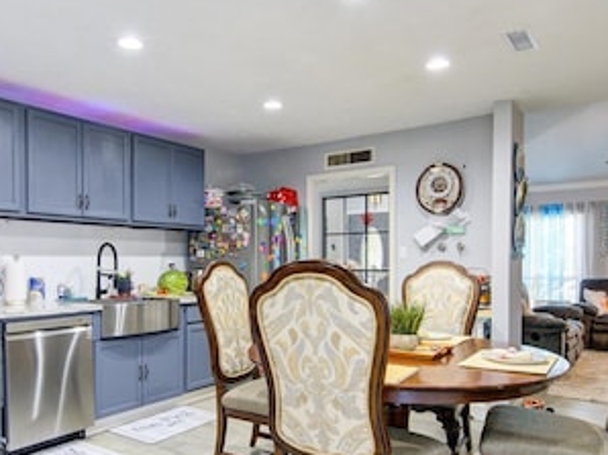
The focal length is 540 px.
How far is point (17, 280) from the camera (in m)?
3.680
